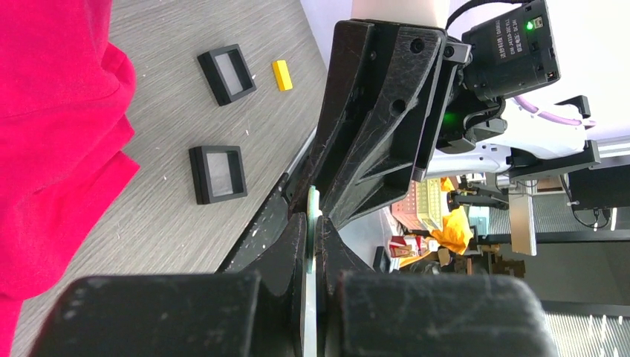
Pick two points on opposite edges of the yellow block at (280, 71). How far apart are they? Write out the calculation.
Real size: about 5.3 cm
Endpoints: (278, 60), (286, 90)
Apparent size = sqrt((286 - 278)^2 + (90 - 60)^2) = 31 px
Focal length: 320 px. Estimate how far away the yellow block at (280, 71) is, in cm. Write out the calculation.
Depth = focal length * real size / apparent size = 320 * 5.3 / 31 = 54.7 cm
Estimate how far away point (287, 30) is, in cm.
62.1
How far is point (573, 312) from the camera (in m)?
2.986
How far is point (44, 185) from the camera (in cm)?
20.7
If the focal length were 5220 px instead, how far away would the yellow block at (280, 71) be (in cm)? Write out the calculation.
Depth = focal length * real size / apparent size = 5220 * 5.3 / 31 = 892.5 cm
